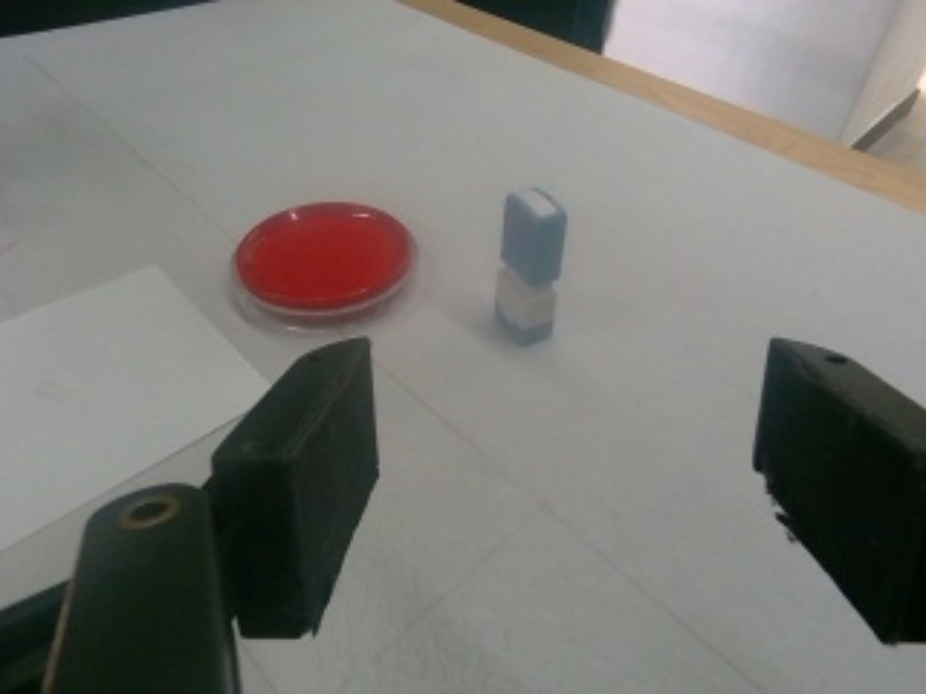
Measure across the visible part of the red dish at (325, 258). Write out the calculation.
True size ~ 7.6 cm
Edge pixels: (232, 261), (412, 261)
Size in the image = 412 - 232 = 180 px
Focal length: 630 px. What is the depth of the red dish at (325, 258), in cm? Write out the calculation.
Depth = focal length * true size / size in the image = 630 * 7.6 / 180 = 26.6 cm
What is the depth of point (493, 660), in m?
0.17
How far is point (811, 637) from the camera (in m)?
0.18
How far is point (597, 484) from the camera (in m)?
0.21
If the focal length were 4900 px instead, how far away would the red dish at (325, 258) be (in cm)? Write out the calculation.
Depth = focal length * true size / size in the image = 4900 * 7.6 / 180 = 206.9 cm
